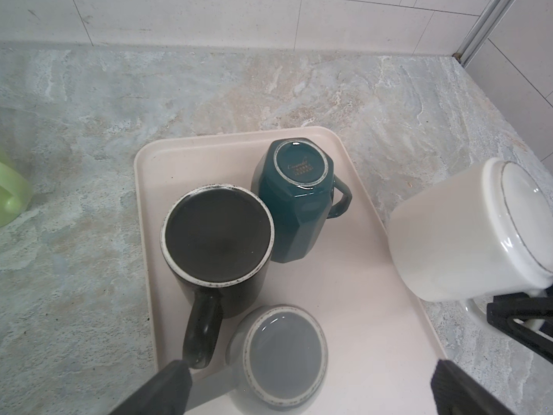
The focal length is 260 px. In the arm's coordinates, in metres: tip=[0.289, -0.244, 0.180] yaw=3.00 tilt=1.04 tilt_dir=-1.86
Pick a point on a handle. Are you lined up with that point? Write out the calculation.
Handle: at (206, 314)
Where the gripper would land if it went straight down: (285, 375)
Error right in the image ~ -0.051 m
Error up in the image ~ 0.034 m
Image right, in the arm's axes = (cos(yaw), sin(yaw)) = (cos(3.00), sin(3.00)) = (-0.990, 0.141)
Image up, in the arm's axes = (-sin(yaw), cos(yaw)) = (-0.141, -0.990)
Move = error right * image right + error up * image up = -0.051 * (-0.990, 0.141) + 0.034 * (-0.141, -0.990) = (0.046, -0.041) m
Target = tip + move = (0.289, -0.244) + (0.046, -0.041) = (0.335, -0.285) m
Distance to move = sqrt(0.046**2 + (-0.041)**2) = 0.062 m
Lined up (within 0.02 m)? 0.062 >= 0.02, so no
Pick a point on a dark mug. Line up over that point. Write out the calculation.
Dark mug: at (219, 227)
Where the gripper would land if it went straight down: (285, 375)
Error right in the image ~ -0.053 m
Error up in the image ~ 0.087 m
Image right, in the arm's axes = (cos(yaw), sin(yaw)) = (cos(3.00), sin(3.00)) = (-0.990, 0.141)
Image up, in the arm's axes = (-sin(yaw), cos(yaw)) = (-0.141, -0.990)
Move = error right * image right + error up * image up = -0.053 * (-0.990, 0.141) + 0.087 * (-0.141, -0.990) = (0.040, -0.094) m
Target = tip + move = (0.289, -0.244) + (0.040, -0.094) = (0.329, -0.338) m
Distance to move = sqrt(0.040**2 + (-0.094)**2) = 0.102 m
Lined up before moving (within 0.02 m)? 0.102 >= 0.02, so no
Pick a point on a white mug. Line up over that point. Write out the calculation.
White mug: at (474, 237)
Where the gripper would land if it went straight down: (285, 375)
Error right in the image ~ 0.117 m
Error up in the image ~ 0.076 m
Image right, in the arm's axes = (cos(yaw), sin(yaw)) = (cos(3.00), sin(3.00)) = (-0.990, 0.141)
Image up, in the arm's axes = (-sin(yaw), cos(yaw)) = (-0.141, -0.990)
Move = error right * image right + error up * image up = 0.117 * (-0.990, 0.141) + 0.076 * (-0.141, -0.990) = (-0.127, -0.059) m
Target = tip + move = (0.289, -0.244) + (-0.127, -0.059) = (0.162, -0.303) m
Distance to move = sqrt((-0.127)**2 + (-0.059)**2) = 0.140 m
Lined up before moving (within 0.02 m)? 0.140 >= 0.02, so no
